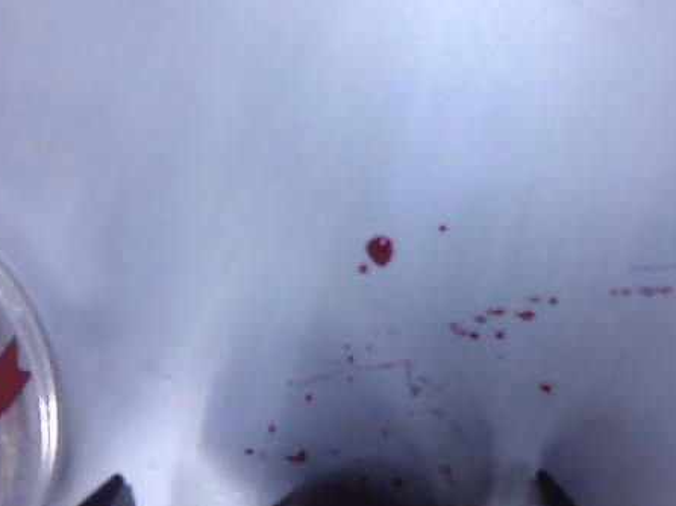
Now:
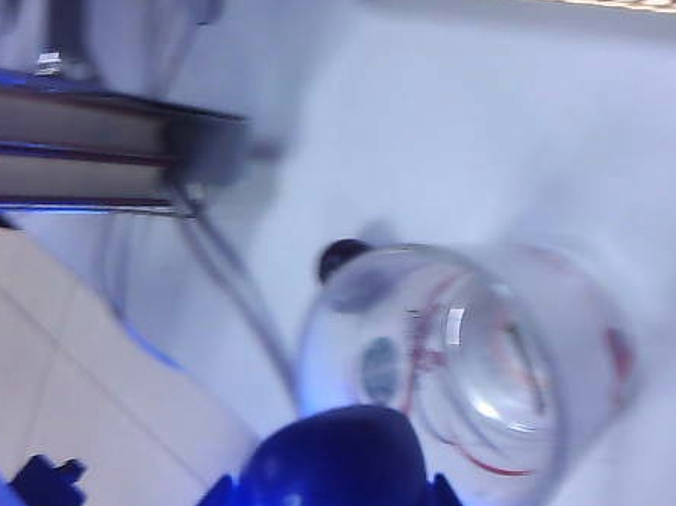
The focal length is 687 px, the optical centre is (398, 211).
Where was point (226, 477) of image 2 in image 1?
on the gripper
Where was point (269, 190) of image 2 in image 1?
out of view
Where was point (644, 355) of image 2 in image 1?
[73, 381]
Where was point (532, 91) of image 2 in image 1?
out of view
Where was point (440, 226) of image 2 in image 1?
out of view
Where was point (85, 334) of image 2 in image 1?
out of view
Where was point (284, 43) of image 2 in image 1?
out of view
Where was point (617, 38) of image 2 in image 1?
out of view
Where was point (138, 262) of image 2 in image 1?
out of view
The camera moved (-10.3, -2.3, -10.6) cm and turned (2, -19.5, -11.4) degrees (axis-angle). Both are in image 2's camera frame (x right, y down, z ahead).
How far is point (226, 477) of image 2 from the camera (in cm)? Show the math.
Match in image 1: it moves with the camera, so can't triangulate
Depth by eye ~ 9.1 cm
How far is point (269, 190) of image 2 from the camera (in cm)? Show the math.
Match in image 1: out of view, so can't triangulate
Depth by eye ~ 32.5 cm
